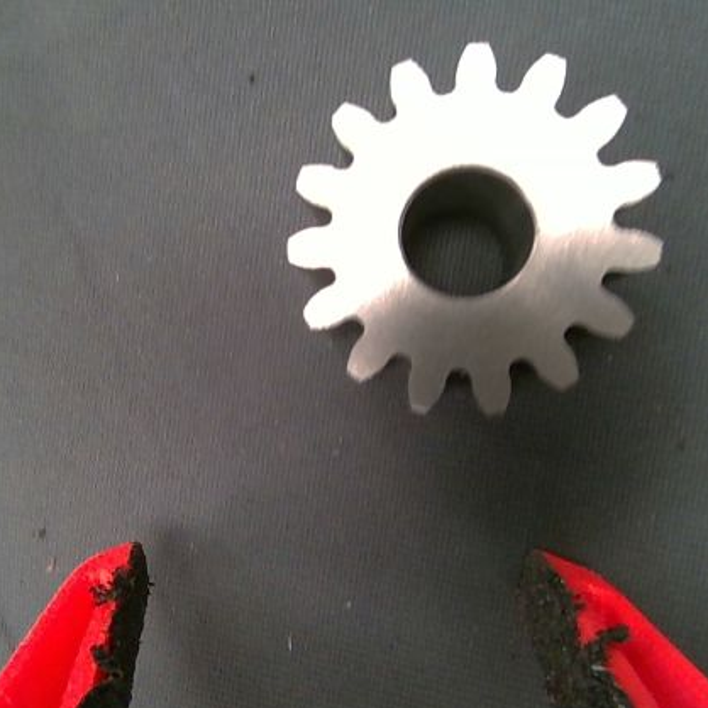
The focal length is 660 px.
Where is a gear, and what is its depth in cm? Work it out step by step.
Pixel: (483, 151)
Endpoints: (474, 44), (474, 392)
Span in the image = 392 - 44 = 348 px
Real span ≈ 4.7 cm
Distance from the camera = focal length × real span / span in the image = 660 × 4.7 / 348 = 8.9 cm
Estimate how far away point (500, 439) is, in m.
0.100
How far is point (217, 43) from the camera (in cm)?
10.3
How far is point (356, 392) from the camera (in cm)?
10.3
